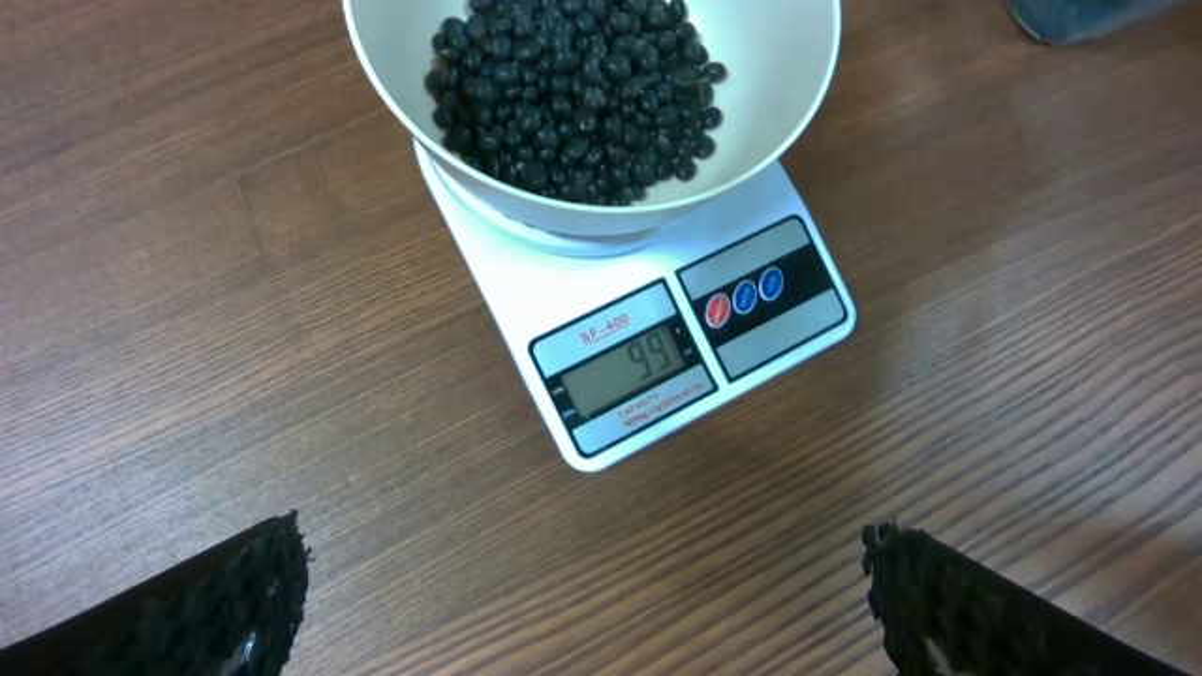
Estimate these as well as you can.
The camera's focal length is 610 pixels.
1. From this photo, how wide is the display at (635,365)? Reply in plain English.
A grasp on the display at (635,365) requires a jaw opening of about 2.1 centimeters.
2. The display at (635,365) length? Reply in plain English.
Measured along its longest side, the display at (635,365) is about 5.2 centimeters.
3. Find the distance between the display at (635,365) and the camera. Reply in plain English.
Measured from the camera, the display at (635,365) is 26.4 centimeters away.
